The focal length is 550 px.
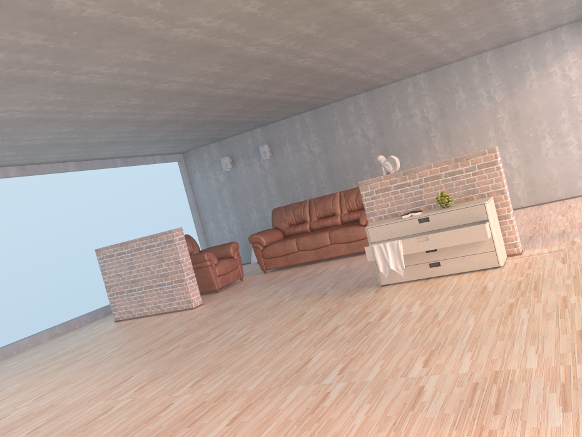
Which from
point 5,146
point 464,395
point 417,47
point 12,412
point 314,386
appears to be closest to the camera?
point 464,395

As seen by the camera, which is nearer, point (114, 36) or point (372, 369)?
point (372, 369)

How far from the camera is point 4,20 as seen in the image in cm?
318

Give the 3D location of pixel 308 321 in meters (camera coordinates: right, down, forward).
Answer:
(0.15, 0.90, 4.82)

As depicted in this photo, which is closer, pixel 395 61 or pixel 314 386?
pixel 314 386

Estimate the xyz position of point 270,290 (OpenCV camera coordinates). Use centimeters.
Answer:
(-26, 91, 705)

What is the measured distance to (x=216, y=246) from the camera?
8.76 meters

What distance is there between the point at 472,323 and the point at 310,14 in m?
2.69

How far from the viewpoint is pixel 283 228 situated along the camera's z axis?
929cm

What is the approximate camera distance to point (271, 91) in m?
7.23

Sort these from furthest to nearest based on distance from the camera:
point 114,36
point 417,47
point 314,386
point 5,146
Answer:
point 417,47, point 5,146, point 114,36, point 314,386

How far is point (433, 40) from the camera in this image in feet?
22.0

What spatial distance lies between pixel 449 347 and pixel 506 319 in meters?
0.51

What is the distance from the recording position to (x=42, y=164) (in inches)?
324

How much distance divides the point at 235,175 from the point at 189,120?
10.1ft

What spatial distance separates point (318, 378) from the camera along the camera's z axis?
331 cm

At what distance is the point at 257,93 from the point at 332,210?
2527 millimetres

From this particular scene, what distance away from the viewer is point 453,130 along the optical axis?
891 cm

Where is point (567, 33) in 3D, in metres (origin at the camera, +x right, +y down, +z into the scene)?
(3.98, -2.66, 8.03)

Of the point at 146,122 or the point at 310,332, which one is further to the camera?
the point at 146,122

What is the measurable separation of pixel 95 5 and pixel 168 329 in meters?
3.83

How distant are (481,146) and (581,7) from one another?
2389 millimetres

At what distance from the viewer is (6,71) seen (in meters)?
4.00
